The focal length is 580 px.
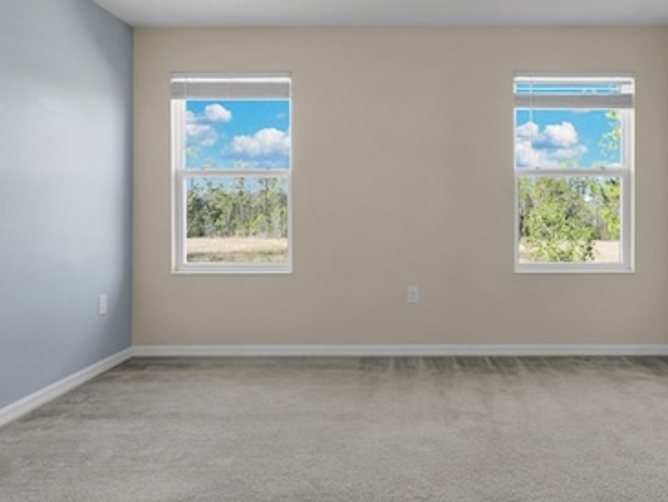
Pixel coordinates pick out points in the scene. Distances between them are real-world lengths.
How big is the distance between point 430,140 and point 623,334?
207 centimetres

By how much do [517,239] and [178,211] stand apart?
2.60 meters

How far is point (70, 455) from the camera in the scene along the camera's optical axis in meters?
2.84

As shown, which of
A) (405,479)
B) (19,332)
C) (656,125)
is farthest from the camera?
(656,125)

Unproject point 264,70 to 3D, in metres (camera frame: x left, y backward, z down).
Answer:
(0.51, -4.41, -1.37)

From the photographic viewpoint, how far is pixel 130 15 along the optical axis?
4.22 m

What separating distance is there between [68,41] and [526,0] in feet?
9.50

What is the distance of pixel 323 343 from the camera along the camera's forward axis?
4487 mm

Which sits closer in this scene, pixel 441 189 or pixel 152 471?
pixel 152 471

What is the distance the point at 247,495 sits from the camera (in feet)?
7.71

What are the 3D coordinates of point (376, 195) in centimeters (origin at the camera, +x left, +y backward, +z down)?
(-33, -436, -43)

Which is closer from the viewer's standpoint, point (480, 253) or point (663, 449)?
point (663, 449)

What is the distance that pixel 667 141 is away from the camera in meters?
4.04

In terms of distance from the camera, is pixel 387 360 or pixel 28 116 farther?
pixel 387 360

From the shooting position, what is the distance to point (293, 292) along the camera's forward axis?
14.8 ft

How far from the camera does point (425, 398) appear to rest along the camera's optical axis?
3.40m

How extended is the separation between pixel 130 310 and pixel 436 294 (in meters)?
2.31

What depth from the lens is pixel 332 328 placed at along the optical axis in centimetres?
447

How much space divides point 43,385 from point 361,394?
181 centimetres

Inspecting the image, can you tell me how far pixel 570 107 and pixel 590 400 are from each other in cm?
217

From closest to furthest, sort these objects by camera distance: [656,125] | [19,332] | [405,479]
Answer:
[405,479] < [19,332] < [656,125]

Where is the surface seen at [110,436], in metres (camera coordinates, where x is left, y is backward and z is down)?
(1.06, -3.04, 0.89)

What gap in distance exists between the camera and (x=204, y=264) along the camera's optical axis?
4669mm
